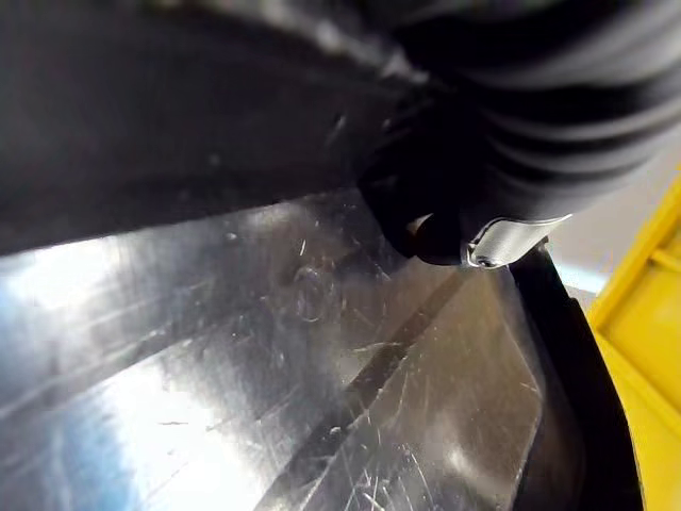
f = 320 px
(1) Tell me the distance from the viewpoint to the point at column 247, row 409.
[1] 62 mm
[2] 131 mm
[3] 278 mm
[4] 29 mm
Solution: [1] 62 mm
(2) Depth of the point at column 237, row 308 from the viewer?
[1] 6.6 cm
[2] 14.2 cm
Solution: [1] 6.6 cm
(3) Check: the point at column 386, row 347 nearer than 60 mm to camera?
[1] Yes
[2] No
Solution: [2] No
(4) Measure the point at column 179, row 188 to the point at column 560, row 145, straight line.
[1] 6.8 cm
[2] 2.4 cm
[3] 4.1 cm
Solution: [1] 6.8 cm
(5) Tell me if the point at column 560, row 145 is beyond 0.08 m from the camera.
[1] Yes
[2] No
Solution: [2] No
